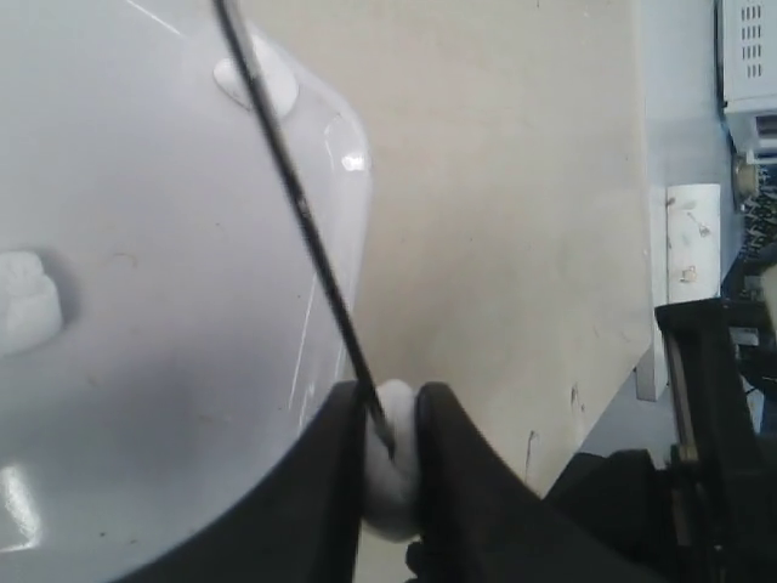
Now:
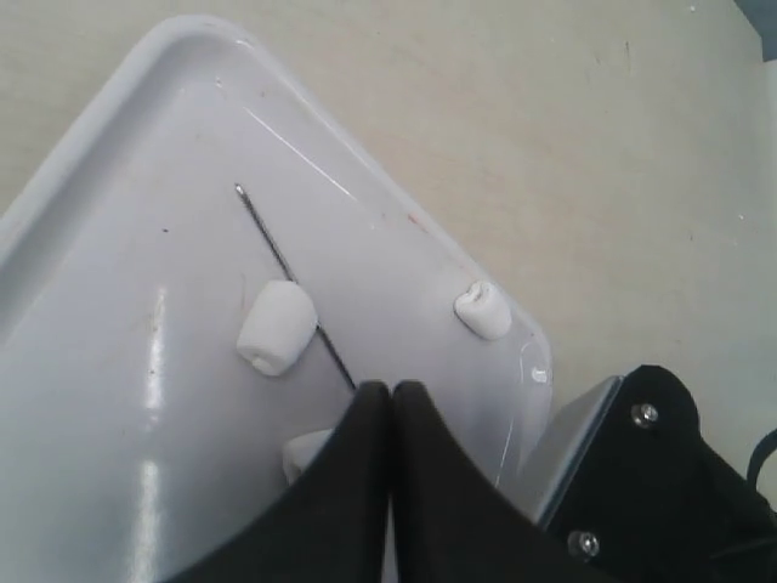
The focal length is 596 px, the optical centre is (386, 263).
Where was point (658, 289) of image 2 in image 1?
[499, 63]
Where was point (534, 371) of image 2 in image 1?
[347, 157]
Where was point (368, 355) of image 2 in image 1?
[68, 143]
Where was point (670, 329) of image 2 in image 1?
[515, 109]
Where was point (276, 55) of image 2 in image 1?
out of view
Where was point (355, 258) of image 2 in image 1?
out of view
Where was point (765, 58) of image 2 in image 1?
out of view
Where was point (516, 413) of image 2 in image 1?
[327, 210]
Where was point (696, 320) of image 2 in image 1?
[542, 98]
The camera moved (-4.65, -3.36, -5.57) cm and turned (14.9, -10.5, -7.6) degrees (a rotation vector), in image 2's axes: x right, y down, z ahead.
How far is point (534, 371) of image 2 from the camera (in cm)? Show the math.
Match in image 1: (347, 157)
Lens distortion: small
Without the rotation = (347, 157) rotated by (-14.9, 10.5, 7.6) degrees = (461, 316)
Disparity in x = 461 - 534 = -73 px
Pixels from centre = 461 - 386 = 75 px
Depth = (focal length * move right - pixels from centre * move ahead) / disparity = (596 * (-4.65) - 75 * (-5.57)) / (-73) = (-2771.4 - (-417.75)) / (-73) = -2353.65 / (-73) = 32.2 cm
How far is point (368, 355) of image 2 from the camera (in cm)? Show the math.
Match in image 1: (68, 143)
Lens distortion: small
Without the rotation = (68, 143) rotated by (-14.9, 10.5, 7.6) degrees = (210, 272)
Disparity in x = 210 - 368 = -158 px
Pixels from centre = 210 - 386 = -176 px
Depth = (focal length * move right - pixels from centre * move ahead) / disparity = (596 * (-4.65) - (-176) * (-5.57)) / (-158) = (-2771.4 - 980.32) / (-158) = -3751.72 / (-158) = 23.7 cm
